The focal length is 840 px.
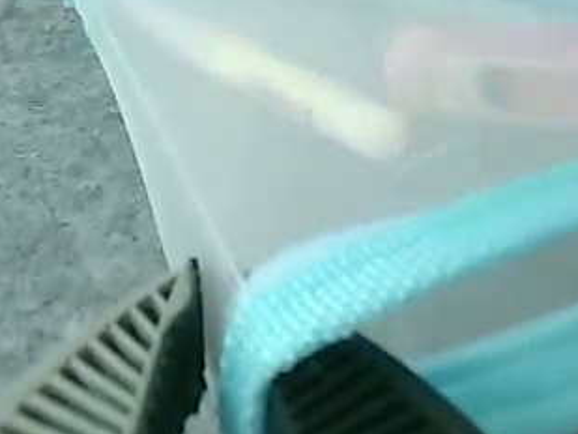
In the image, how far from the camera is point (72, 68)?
0.786 ft

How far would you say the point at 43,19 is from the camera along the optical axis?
0.250 m

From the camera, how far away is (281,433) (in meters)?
0.098

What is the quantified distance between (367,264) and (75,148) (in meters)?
0.140

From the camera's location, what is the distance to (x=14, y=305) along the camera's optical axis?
20.7cm

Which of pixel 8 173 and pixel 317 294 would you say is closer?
pixel 317 294

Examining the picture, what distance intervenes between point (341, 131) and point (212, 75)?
0.036m

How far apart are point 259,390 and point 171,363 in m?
0.012

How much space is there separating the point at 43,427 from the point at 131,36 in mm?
141

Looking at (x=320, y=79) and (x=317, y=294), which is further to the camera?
(x=320, y=79)

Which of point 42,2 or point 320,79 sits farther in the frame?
point 42,2

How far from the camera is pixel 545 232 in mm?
110

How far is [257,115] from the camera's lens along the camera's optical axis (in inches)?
7.54

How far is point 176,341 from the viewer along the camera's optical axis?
0.372 feet

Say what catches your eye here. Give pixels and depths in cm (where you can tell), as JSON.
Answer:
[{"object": "cream stick", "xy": [277, 88], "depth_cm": 19.8}, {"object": "pink block", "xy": [532, 75]}]

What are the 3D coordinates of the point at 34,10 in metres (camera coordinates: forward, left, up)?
(0.253, 0.077, 0.063)

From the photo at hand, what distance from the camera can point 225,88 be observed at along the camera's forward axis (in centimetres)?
19.7

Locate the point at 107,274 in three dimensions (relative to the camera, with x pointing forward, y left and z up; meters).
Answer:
(0.206, 0.044, -0.014)
